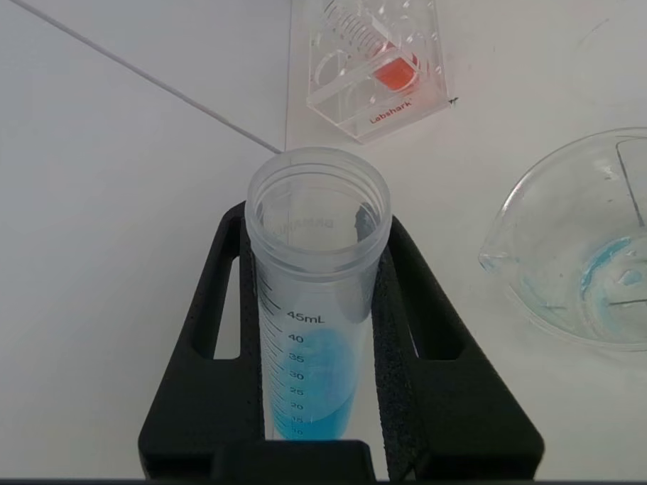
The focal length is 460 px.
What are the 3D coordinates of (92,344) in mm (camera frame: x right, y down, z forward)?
(-149, 66, 281)

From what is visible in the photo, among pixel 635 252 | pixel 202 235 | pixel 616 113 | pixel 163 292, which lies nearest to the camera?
pixel 635 252

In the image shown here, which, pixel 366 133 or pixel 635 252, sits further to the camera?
pixel 366 133

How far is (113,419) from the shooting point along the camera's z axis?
0.921ft

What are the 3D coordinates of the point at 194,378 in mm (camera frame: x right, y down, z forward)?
(-22, 23, 74)

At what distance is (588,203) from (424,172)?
133 mm

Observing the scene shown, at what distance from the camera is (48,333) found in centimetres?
26.2

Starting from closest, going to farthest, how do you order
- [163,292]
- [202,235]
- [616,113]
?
[616,113], [163,292], [202,235]

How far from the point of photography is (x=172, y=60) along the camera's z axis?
0.393 metres

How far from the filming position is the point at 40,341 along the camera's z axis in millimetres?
257

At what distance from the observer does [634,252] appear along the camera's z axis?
0.834 ft

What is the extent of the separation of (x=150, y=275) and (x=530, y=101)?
0.971 ft

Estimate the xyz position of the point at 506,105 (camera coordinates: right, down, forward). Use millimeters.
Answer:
(129, -98, 343)

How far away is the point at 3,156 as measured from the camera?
26.4 centimetres

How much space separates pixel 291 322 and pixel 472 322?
0.232m

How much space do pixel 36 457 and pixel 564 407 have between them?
0.296 m

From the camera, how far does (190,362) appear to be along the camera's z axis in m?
0.077

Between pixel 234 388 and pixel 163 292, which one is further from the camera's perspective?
pixel 163 292

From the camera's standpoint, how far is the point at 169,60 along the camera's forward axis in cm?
39.1

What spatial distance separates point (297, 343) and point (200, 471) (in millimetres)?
55

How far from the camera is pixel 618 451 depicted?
0.248m

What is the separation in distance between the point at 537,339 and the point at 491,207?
9.1 centimetres

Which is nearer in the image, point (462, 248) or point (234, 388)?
point (234, 388)
